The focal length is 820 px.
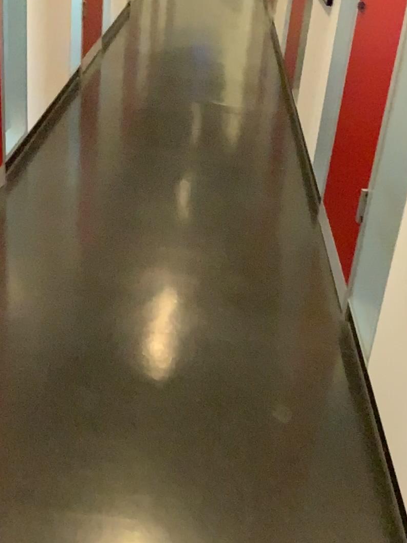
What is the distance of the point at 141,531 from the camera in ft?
6.42

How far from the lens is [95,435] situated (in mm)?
2278

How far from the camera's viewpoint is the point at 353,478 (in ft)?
7.23

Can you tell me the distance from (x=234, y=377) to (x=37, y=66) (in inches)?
102

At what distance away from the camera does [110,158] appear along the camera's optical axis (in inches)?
173

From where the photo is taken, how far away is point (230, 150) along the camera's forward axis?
4.75m

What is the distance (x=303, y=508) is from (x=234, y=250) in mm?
1573

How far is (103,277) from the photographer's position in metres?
3.13

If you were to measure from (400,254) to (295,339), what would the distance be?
682 mm

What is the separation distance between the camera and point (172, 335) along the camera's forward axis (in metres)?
2.80

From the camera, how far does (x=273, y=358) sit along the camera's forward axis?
8.94 ft

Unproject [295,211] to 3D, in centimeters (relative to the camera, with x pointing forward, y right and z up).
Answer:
(397, 45, 29)

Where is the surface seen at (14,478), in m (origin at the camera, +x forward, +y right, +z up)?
(2.08, -0.48, -0.52)

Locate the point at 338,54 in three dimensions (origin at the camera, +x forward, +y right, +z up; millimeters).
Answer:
(4072, 669, 1076)

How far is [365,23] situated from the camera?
10.4 feet

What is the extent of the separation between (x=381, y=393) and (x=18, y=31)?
2.54 meters
